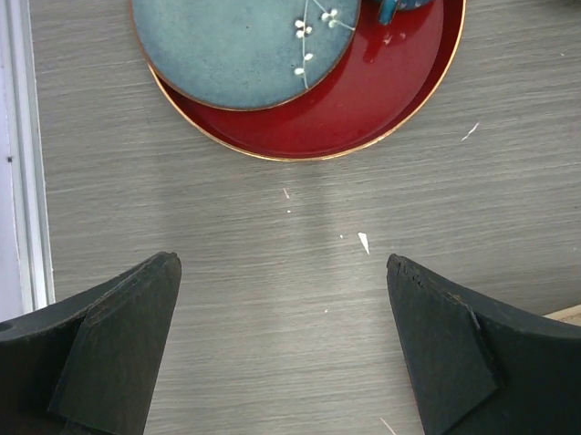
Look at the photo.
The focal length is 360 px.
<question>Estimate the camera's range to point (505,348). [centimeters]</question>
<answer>7.0</answer>
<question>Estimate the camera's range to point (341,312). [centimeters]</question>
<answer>34.2</answer>
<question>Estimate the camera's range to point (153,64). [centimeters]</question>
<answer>32.4</answer>
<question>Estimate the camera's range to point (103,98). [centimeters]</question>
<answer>35.9</answer>
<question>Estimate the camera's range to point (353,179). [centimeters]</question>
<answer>34.5</answer>
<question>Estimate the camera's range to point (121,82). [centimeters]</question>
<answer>35.9</answer>
